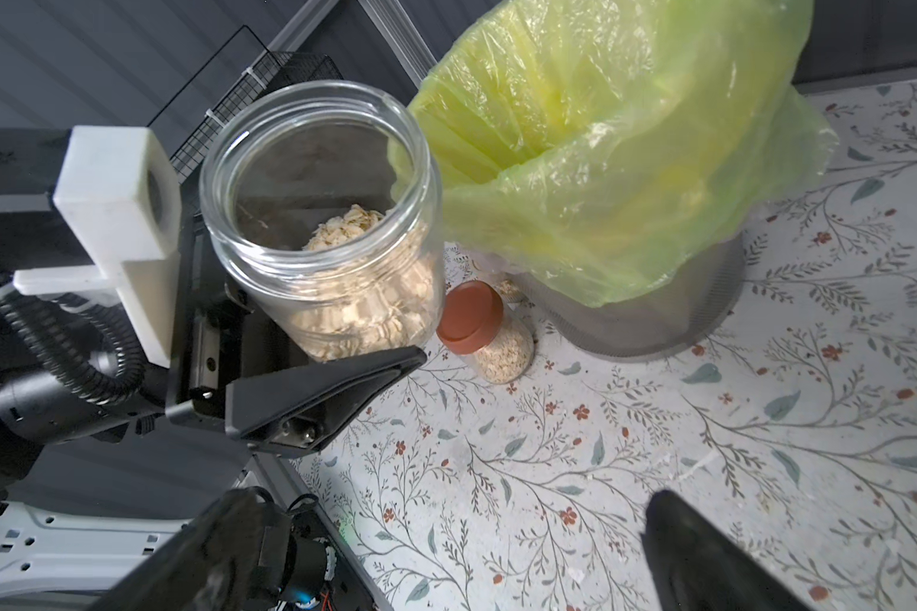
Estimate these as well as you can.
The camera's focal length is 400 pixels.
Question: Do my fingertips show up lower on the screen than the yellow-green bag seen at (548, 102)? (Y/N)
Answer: Y.

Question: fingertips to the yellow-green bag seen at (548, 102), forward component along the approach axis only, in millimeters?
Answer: 378 mm.

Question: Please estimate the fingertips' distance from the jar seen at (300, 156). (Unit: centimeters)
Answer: 13.8 cm.

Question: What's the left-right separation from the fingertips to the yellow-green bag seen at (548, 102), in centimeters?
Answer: Right 9.3 cm.

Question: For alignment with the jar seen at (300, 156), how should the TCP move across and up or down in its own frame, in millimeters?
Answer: Left 65 mm, then up 59 mm.

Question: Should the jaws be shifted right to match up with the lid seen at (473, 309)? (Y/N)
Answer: Y.

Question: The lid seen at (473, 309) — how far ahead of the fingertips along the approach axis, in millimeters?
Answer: 329 mm.

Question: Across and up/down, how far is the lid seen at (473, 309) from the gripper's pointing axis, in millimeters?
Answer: Right 19 mm, then down 134 mm.

